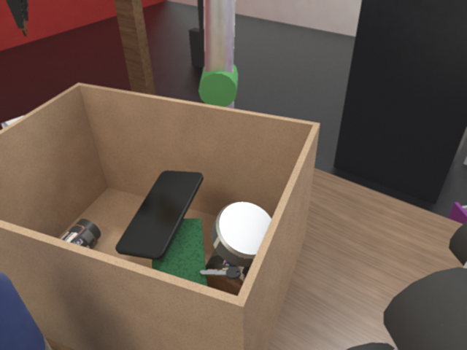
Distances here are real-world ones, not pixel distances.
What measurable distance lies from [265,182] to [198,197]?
0.458 ft

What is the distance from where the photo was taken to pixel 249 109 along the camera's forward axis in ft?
8.266

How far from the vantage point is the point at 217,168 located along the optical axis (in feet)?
2.063

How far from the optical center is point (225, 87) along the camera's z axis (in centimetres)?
67.2

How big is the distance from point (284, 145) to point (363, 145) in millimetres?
1390

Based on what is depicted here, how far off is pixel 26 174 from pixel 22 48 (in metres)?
3.543

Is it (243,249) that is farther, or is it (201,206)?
(201,206)

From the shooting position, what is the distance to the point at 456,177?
191.5cm

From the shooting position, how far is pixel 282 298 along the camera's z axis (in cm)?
53.2

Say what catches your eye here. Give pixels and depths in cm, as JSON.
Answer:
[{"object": "key", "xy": [228, 273], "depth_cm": 47.5}]

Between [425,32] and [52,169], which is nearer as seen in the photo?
[52,169]

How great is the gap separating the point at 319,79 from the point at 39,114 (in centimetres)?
253.5

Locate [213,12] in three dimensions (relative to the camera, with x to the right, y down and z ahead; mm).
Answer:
(-31, -256, 608)

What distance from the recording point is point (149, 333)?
0.393 meters

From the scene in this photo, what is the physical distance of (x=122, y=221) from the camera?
0.690 metres

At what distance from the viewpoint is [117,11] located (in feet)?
6.257

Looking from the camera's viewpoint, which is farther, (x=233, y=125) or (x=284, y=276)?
(x=233, y=125)

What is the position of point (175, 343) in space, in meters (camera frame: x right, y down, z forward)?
(-0.058, 0.168, 0.385)
